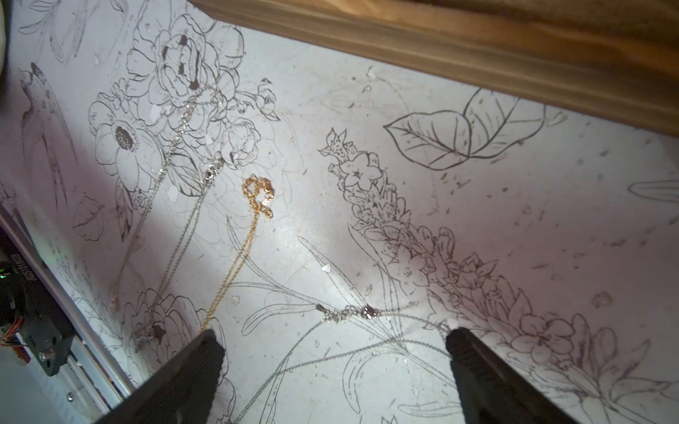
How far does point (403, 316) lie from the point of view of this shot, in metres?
Maybe 0.127 metres.

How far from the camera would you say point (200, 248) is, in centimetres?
About 17.5 centimetres.

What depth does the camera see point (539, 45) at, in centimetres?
Close to 6.8 centimetres.

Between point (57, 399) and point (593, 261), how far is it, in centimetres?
Around 50.2 centimetres.

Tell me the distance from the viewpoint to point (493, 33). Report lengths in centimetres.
Around 7.2 centimetres.

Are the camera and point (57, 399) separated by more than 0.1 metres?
yes

